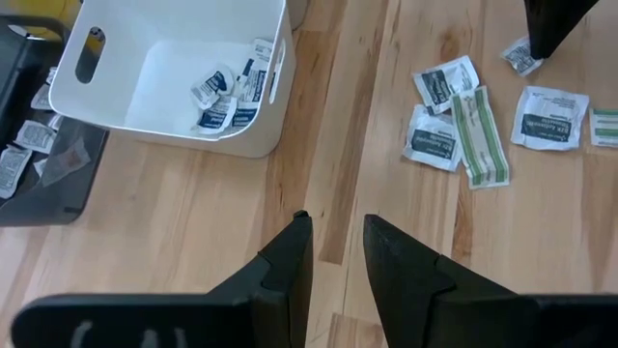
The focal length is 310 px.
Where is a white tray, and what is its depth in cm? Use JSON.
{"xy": [170, 92], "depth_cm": 33.8}
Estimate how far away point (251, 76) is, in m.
0.32
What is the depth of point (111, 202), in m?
0.33
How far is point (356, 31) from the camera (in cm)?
32.2
